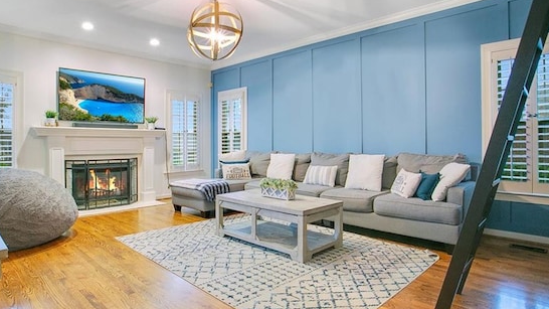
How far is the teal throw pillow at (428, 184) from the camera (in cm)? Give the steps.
Edges: (432, 173), (423, 200)
True size ≈ 30.0 cm
Size in pixels = √((432 − 423)² + (200 − 173)²) = 28 px
Focal length ≈ 330 px
Depth = focal length × true size ÷ size in pixels = 330 × 30.0 ÷ 28 = 353.6 cm
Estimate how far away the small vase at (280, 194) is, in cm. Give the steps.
Edges: (261, 192), (295, 195)
True size ≈ 36.4 cm
Size in pixels = √((295 − 261)² + (195 − 192)²) = 34 px
Depth = focal length × true size ÷ size in pixels = 330 × 36.4 ÷ 34 = 353.3 cm
